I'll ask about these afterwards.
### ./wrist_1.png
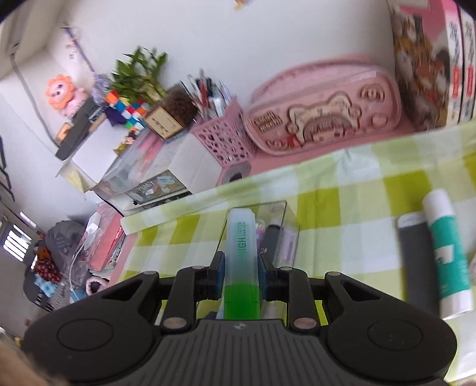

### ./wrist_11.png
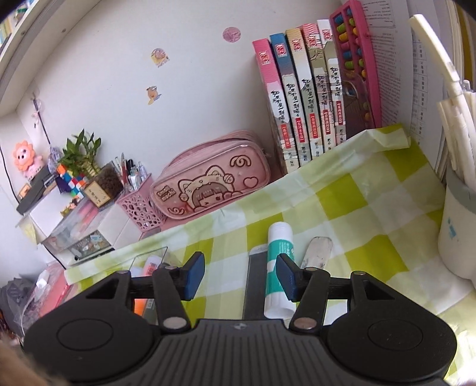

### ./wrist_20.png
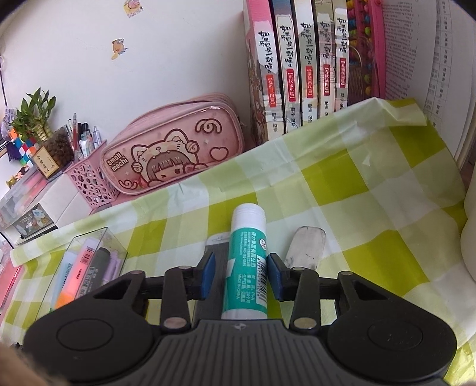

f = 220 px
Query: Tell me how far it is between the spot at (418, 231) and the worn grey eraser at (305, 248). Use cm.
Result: 10.0 cm.
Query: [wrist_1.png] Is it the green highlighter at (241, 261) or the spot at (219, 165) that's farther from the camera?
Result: The spot at (219, 165).
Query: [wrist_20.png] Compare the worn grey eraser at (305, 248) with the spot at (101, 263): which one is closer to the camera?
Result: The worn grey eraser at (305, 248).
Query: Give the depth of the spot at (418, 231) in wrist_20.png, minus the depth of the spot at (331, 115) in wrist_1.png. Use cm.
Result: -11.6 cm.
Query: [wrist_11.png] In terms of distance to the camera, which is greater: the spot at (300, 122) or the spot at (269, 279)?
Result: The spot at (300, 122).
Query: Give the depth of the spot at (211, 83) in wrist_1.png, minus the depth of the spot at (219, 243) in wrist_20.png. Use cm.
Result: 13.7 cm.
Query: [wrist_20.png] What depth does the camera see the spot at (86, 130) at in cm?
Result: 32.7 cm.
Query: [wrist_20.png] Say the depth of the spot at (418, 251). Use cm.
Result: 12.5 cm.
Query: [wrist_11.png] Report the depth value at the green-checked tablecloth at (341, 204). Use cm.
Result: 26.5 cm.
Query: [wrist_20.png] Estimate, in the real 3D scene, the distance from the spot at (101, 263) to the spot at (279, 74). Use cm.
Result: 25.3 cm.
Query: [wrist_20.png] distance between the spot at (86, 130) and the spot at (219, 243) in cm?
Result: 34.8 cm.
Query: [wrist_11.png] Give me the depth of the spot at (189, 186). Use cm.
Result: 38.6 cm.
